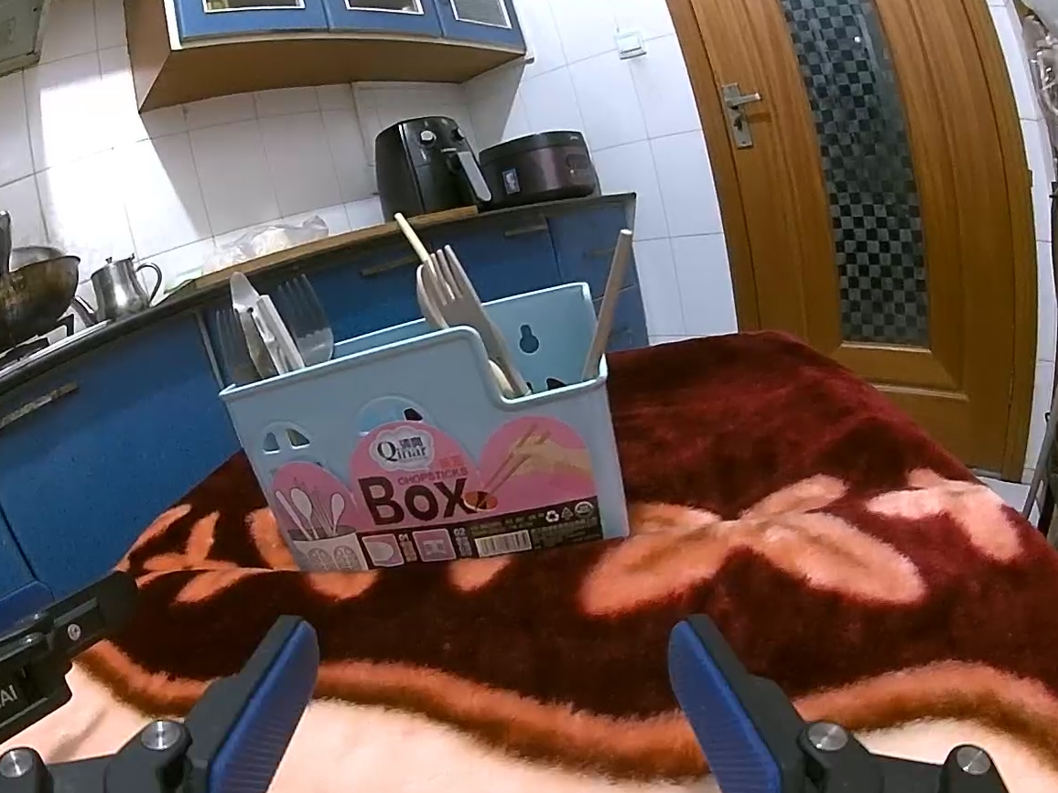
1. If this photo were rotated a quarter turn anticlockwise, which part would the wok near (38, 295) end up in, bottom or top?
Bottom
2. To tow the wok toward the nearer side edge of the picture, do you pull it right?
No
